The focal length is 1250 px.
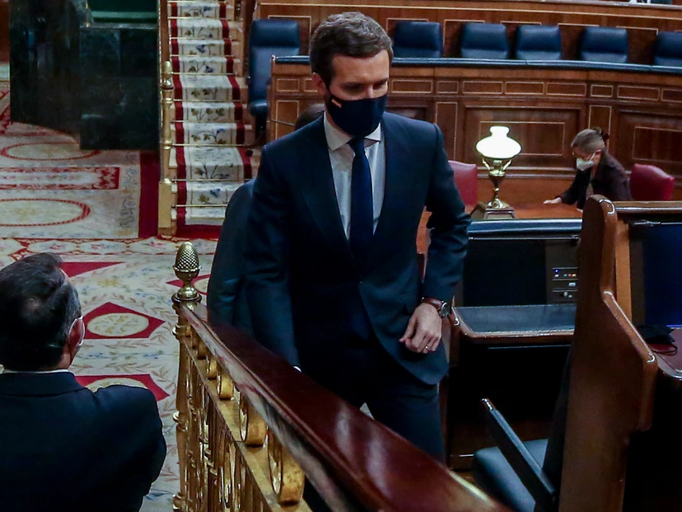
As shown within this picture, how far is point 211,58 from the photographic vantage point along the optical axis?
31.0 ft

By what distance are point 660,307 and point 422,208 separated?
0.89m

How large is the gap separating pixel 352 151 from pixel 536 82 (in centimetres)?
587

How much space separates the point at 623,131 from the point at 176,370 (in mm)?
4078

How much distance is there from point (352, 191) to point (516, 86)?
5861 mm

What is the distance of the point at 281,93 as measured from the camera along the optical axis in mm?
7503

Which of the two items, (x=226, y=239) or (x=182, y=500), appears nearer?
(x=226, y=239)

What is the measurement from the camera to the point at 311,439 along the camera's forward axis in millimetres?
1035

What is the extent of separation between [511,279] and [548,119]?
14.4 feet

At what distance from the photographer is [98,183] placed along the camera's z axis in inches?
341

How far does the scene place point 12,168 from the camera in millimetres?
9015

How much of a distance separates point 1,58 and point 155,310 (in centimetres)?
1002

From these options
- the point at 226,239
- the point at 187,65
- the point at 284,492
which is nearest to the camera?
the point at 284,492

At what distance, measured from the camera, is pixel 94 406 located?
1.80 metres

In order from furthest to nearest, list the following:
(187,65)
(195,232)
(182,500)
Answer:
1. (187,65)
2. (195,232)
3. (182,500)

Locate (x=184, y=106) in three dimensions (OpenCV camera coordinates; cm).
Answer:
(-108, -103, 869)

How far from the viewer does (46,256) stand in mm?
1980

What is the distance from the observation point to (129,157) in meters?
9.60

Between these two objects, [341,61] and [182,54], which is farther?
[182,54]

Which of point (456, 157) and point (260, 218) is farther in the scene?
point (456, 157)

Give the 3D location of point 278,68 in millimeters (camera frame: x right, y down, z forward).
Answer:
(-368, -1116, 7503)

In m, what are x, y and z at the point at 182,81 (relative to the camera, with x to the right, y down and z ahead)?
(-1.12, -1.24, 8.99)

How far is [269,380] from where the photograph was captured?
137 centimetres
